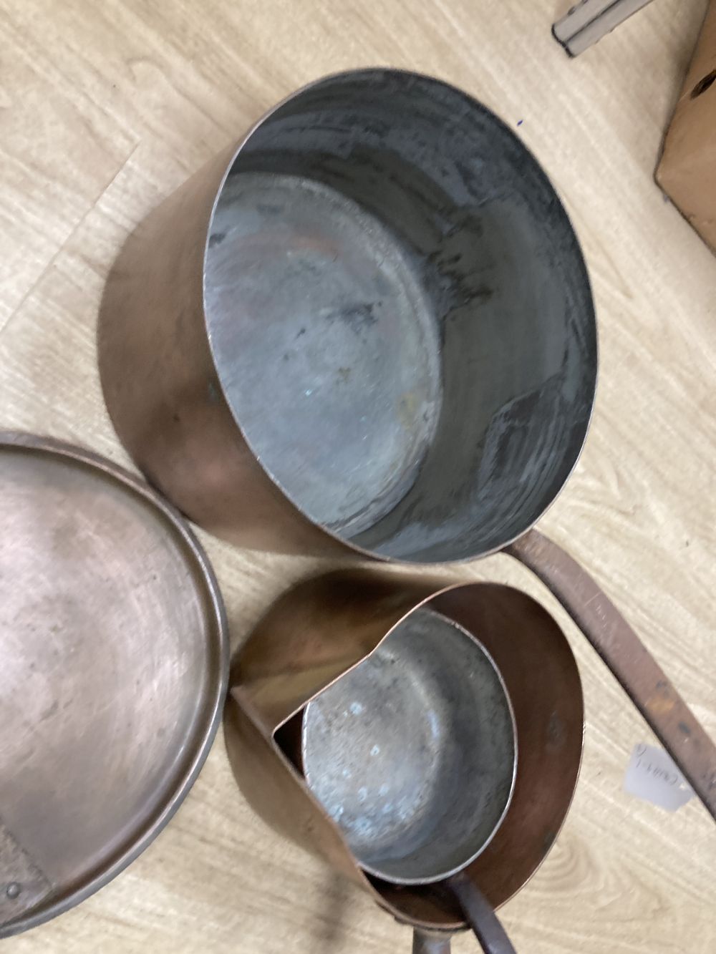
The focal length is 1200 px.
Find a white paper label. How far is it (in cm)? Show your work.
Location: (656, 779)
Edges: (631, 755), (684, 804)
Size in pixels = sqrt((684 - 631)^2 + (804 - 755)^2) = 72 px
Physical size ≈ 4.6 cm
Depth = focal length * physical size / size in pixels = 1200 * 4.6 / 72 = 76.7 cm
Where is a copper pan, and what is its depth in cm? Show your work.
Location: (348, 639)
Edges: (236, 659), (574, 779)
Size in pixels = sqrt((574 - 236)^2 + (779 - 659)^2) = 359 px
Physical size ≈ 18.4 cm
Depth = focal length * physical size / size in pixels = 1200 * 18.4 / 359 = 61.5 cm
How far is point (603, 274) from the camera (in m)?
0.754
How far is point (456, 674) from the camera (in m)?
0.664
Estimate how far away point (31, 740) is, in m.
0.590
